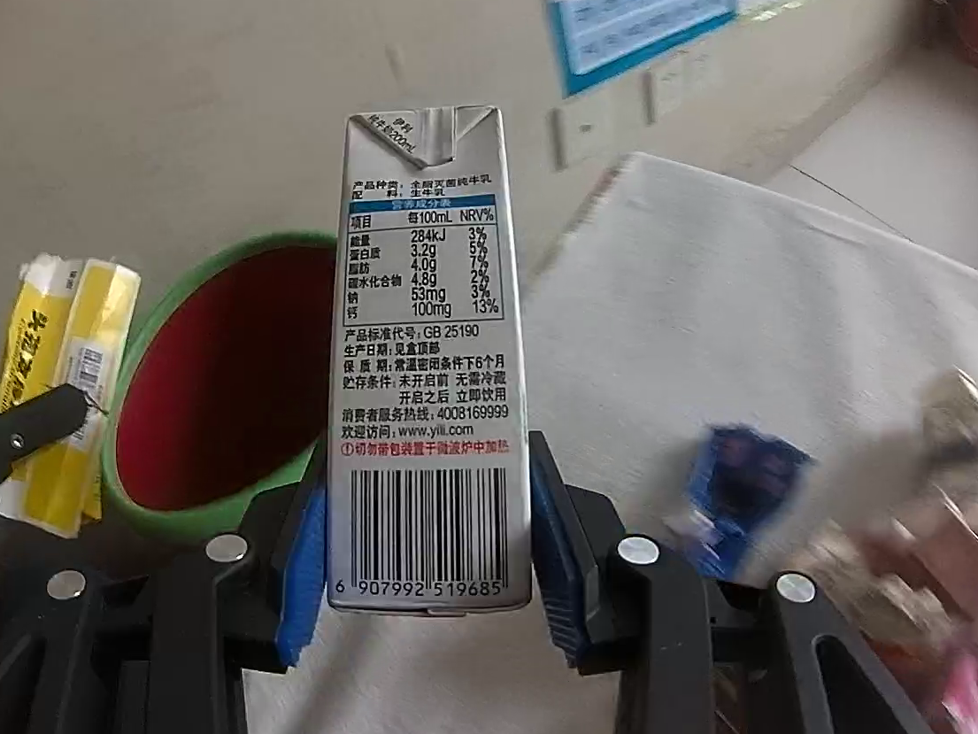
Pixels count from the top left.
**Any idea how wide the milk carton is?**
3.7 cm

